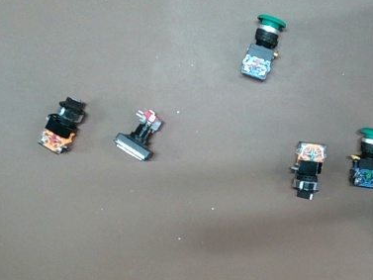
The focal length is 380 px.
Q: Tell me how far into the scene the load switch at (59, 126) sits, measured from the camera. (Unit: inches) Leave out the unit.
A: 21.2
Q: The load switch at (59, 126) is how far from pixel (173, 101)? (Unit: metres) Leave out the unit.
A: 0.157
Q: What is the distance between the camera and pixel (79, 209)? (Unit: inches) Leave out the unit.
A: 22.6
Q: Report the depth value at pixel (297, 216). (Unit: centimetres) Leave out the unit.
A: 52.8
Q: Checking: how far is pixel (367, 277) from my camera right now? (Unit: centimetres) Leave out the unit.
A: 51.9
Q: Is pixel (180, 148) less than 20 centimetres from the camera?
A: no
